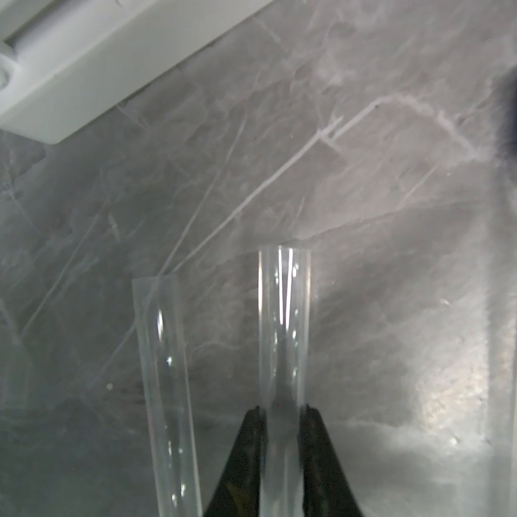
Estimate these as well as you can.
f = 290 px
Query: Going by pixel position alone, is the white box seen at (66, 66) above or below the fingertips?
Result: In the photo, the white box seen at (66, 66) is above the fingertips.
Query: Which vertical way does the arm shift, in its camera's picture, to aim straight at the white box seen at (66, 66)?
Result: As shown by the wrist cam, the gripper reaches the white box seen at (66, 66) in aim by moving up.
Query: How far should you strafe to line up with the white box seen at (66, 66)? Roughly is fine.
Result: Relative to the jaws, the side-to-side position of the white box seen at (66, 66) is 7 cm to the left.
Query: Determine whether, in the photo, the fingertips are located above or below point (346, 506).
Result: The fingertips appear above point (346, 506) in the photo.
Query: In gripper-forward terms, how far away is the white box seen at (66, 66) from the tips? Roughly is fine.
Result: The fingertips would come level with the white box seen at (66, 66) after a forward move of 5 cm.
